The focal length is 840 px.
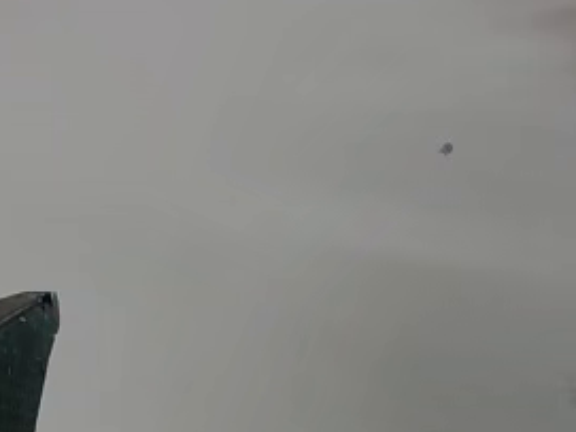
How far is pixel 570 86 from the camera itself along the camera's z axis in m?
0.22

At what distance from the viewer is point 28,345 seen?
9.2cm

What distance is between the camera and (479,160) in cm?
20.0

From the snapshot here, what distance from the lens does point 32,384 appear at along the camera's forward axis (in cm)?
9.4

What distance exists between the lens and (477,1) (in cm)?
25.5
